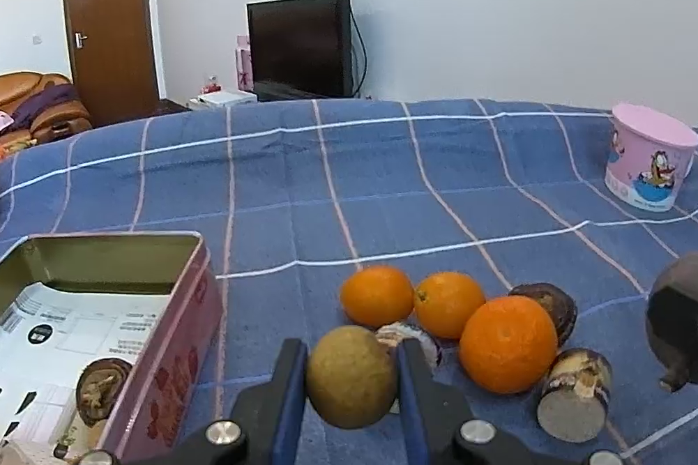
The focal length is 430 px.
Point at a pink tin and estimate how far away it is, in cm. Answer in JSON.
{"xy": [650, 155], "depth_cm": 32.7}
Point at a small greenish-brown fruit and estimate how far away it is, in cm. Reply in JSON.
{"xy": [349, 378], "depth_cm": 10.4}
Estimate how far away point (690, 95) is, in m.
0.761
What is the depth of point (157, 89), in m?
3.924
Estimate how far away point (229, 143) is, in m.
0.389
